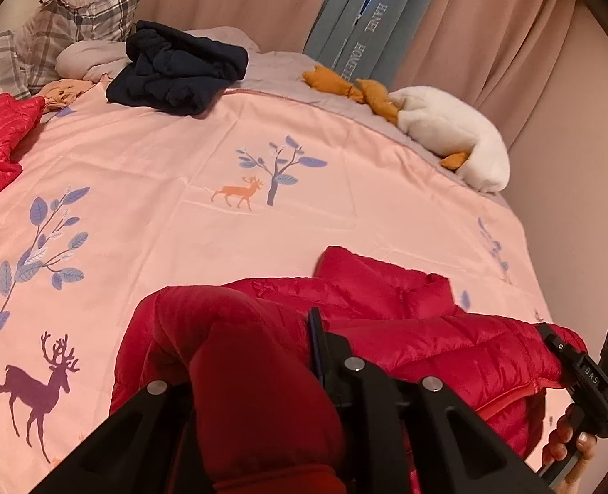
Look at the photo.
Query: How much distance lies between the point at (236, 143) and the pink bed cover at (212, 148), point to point? No need to be exact.
Result: around 48 millimeters
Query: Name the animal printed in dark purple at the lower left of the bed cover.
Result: A deer with antlers
Query: Checking: how far is the point at (501, 241) from my camera right now? No need to be exact.
Result: around 616 millimeters
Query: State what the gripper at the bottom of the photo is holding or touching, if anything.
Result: It is touching a red quilted puffer garment.
Query: Of the two, the dark navy garment at (179, 73) and the point at (288, 107), which one is farther back?
Result: the point at (288, 107)
Query: Let me know the depth of the pink bed cover at (212, 148). No need to be exact.
Result: around 383 millimeters
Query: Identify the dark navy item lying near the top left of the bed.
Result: It is a folded or bunched-up piece of dark navy clothing or cloth.
